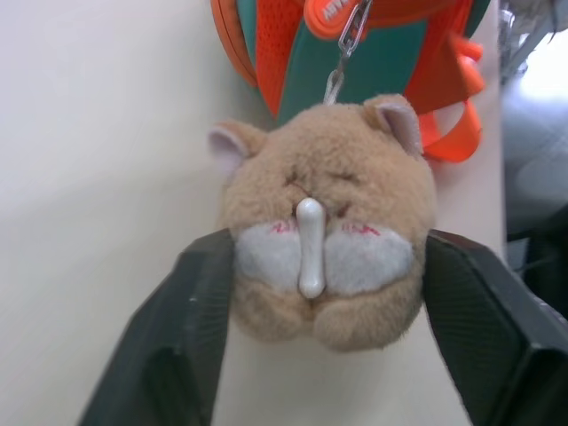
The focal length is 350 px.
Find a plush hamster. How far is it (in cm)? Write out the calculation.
Position in the image: (328, 208)
Endpoints: (314, 106), (347, 351)
Apparent size = sqrt((347 - 314)**2 + (351 - 106)**2) = 247 px
True size ~ 7.0 cm
Depth = focal length * true size / apparent size = 350 * 7.0 / 247 = 9.9 cm
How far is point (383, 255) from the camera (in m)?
0.09
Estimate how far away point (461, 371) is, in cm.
7.6
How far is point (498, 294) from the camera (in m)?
0.06
